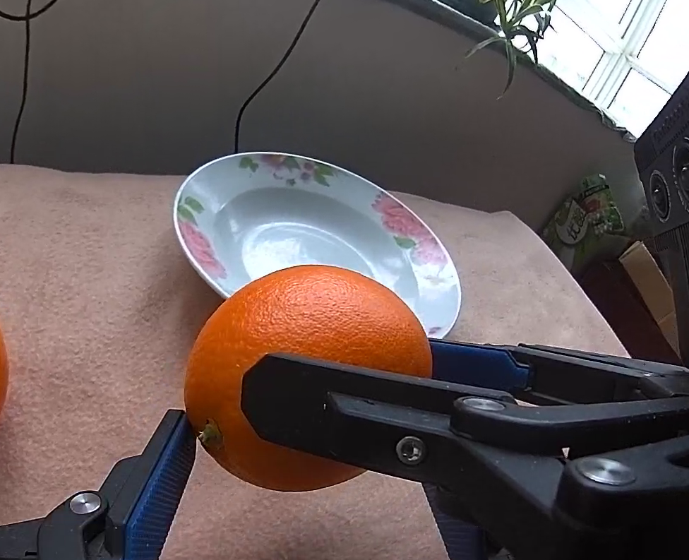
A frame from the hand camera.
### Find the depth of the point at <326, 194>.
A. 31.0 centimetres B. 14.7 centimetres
A.

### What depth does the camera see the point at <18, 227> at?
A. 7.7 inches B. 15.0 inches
A.

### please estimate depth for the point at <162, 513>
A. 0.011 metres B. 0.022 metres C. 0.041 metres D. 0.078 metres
D.

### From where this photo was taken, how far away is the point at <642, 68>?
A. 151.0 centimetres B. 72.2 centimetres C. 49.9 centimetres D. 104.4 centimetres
A.

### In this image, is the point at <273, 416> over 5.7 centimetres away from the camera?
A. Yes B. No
A.

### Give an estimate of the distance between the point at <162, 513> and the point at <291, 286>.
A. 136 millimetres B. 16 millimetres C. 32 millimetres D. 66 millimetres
D.

